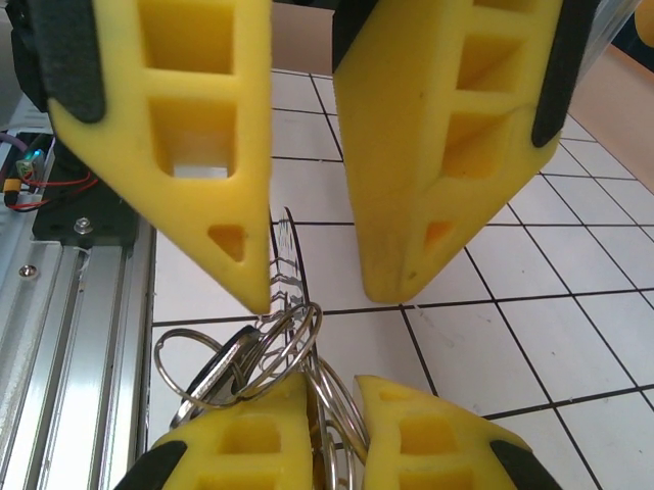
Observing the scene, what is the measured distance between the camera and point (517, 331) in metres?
0.363

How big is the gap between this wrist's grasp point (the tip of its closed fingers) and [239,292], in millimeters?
46

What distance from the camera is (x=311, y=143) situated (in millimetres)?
476

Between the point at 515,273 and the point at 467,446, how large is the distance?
39.0 cm

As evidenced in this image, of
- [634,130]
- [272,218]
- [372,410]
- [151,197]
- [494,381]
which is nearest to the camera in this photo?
[151,197]

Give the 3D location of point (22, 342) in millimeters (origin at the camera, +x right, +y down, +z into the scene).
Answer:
(-192, 59, 253)

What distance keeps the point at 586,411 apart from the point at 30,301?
16.73 inches

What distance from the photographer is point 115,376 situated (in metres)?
0.252

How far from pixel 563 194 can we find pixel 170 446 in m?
0.603

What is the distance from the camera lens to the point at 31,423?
226mm

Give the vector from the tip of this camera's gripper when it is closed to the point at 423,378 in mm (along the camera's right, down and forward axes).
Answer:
(72, 64, 215)

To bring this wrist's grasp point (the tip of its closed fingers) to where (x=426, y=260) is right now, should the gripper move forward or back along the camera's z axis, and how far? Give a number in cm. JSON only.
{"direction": "back", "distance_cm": 2.6}

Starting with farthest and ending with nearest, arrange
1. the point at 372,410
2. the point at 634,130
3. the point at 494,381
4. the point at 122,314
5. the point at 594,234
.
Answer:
the point at 634,130 → the point at 594,234 → the point at 494,381 → the point at 122,314 → the point at 372,410

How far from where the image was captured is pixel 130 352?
10.36 inches

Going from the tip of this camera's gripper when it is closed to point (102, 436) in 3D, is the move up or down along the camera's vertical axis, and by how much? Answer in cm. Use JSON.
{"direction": "down", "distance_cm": 7.3}

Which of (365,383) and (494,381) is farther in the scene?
(494,381)

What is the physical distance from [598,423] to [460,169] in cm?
34.8

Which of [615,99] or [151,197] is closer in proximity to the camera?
[151,197]

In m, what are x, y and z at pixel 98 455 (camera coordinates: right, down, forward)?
(-0.127, 0.115, 0.222)

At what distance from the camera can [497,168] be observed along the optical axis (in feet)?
0.213

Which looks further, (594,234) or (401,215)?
(594,234)

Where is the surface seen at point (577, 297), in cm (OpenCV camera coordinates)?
(25.9, 5.0, 41.2)

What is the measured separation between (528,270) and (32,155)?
0.488 meters

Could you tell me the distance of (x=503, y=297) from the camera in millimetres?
386

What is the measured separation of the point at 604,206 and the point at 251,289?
24.92 inches

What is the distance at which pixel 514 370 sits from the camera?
0.333 m

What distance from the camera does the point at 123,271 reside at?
0.306 m
